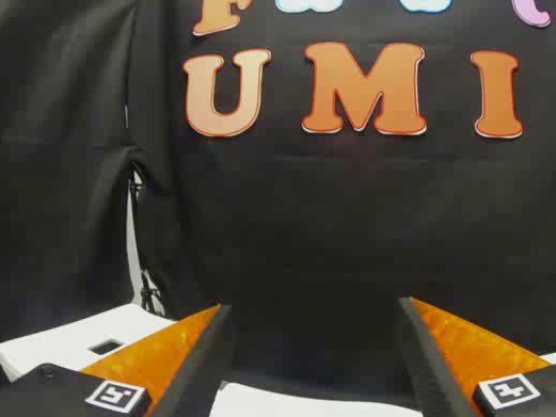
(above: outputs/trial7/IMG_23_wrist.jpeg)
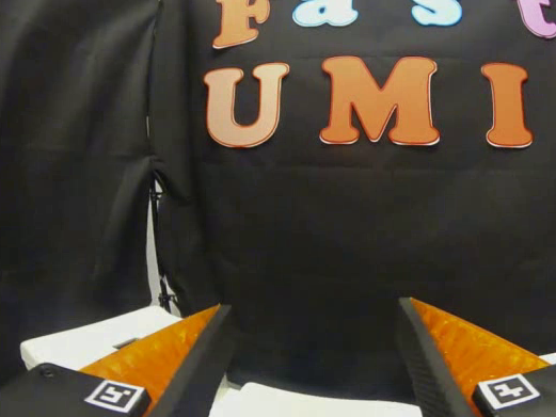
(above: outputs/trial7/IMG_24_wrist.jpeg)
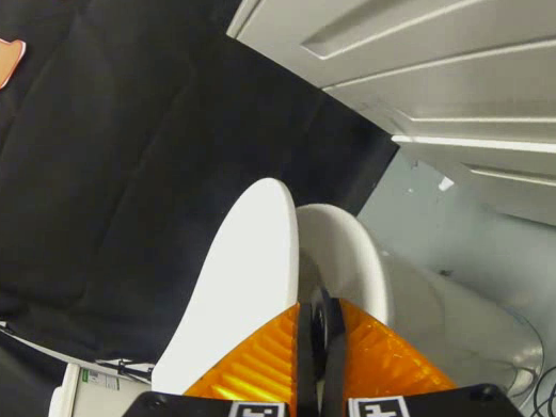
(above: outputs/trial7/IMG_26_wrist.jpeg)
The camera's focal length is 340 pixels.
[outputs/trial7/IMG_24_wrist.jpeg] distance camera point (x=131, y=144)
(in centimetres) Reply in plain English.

Its depth is about 134.0 centimetres.

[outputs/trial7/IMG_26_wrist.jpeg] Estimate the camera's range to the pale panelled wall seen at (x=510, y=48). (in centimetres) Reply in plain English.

13.8 centimetres, roughly.

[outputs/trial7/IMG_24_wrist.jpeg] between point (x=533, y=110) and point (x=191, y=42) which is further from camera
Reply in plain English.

point (x=191, y=42)

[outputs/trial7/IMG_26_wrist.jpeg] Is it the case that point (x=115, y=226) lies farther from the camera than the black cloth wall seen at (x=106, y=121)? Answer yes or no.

yes

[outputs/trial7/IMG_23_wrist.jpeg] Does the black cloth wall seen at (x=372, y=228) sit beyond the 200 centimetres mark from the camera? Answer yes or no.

no

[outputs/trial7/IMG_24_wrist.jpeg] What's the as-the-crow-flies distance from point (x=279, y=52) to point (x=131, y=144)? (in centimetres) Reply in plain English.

About 75.0 centimetres.

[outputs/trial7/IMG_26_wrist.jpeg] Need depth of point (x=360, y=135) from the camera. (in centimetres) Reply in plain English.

Close to 124.8 centimetres.

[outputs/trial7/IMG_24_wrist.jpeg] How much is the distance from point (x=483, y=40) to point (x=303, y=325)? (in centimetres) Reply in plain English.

approx 143.9 centimetres

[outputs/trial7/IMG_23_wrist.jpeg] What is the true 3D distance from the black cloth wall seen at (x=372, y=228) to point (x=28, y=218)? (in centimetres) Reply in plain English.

~116.3 centimetres

